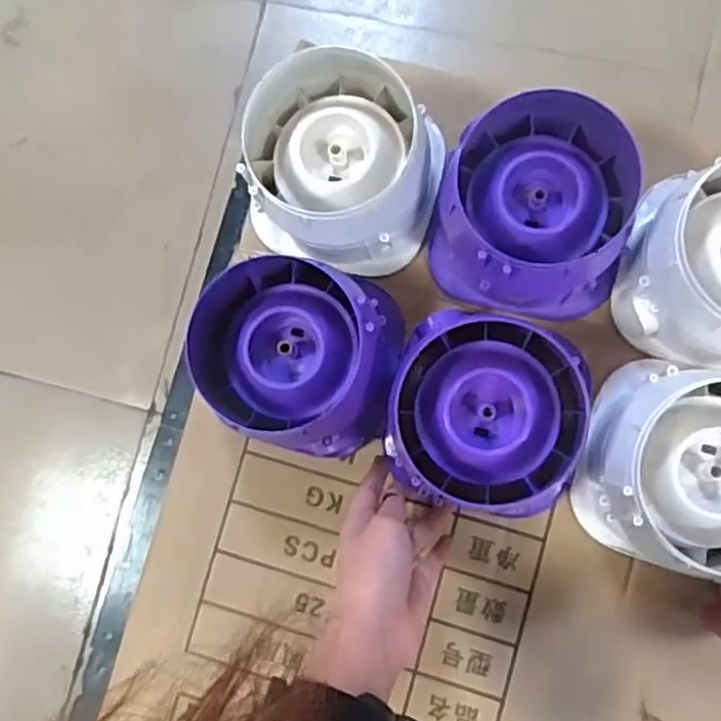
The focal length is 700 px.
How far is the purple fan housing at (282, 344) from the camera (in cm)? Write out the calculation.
Opposite edges: (186, 352), (402, 352)
Real span ≈ 14.8 cm
Span in the image = 402 − 186 = 216 px
Distance = focal length × real span / span in the image = 700 × 14.8 / 216 = 48.0 cm
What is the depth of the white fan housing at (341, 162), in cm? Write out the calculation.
Opposite edges: (347, 47), (347, 272)
Real span ≈ 16.0 cm
Span in the image = 272 − 47 = 225 px
Distance = focal length × real span / span in the image = 700 × 16.0 / 225 = 49.8 cm
